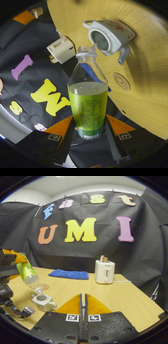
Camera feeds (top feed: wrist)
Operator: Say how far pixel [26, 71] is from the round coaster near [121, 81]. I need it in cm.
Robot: ~81.8 centimetres
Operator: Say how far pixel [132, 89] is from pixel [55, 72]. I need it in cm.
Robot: ~59.0 centimetres
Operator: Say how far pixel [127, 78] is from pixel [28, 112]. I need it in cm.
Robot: ~100.5 centimetres
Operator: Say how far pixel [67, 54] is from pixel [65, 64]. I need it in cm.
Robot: ~18.2 centimetres
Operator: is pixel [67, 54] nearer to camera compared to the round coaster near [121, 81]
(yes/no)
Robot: no
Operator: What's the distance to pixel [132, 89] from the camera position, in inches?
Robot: Somewhere near 10.2 inches.
